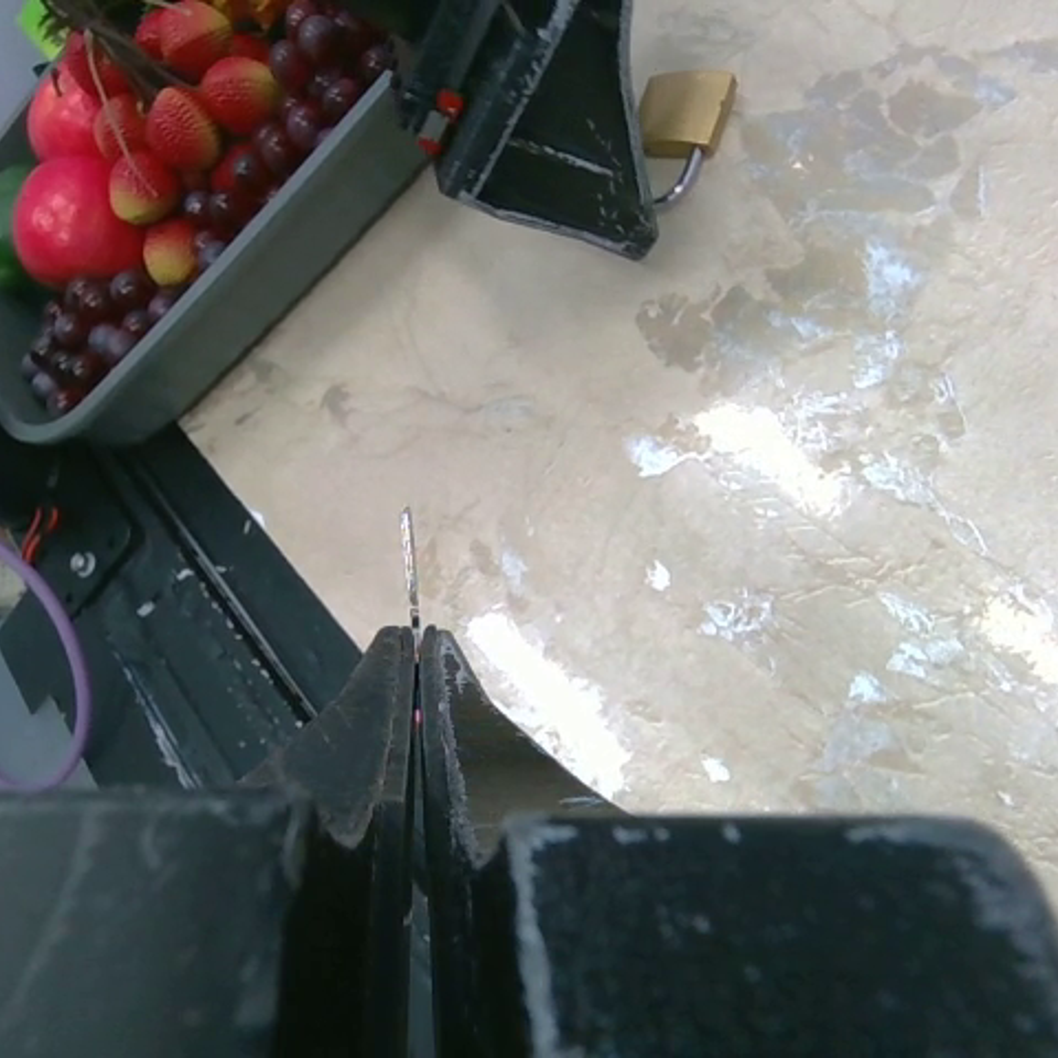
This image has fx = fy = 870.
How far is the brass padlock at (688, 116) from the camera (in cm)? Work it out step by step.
Real size: about 4.9 cm
Opposite edges: (688, 71), (688, 188)
Size in pixels = 188 - 71 = 117 px
Distance from the camera = focal length * real size / size in pixels = 870 * 4.9 / 117 = 36.4 cm
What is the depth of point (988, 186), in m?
0.291
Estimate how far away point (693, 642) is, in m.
0.305
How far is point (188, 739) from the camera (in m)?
0.408
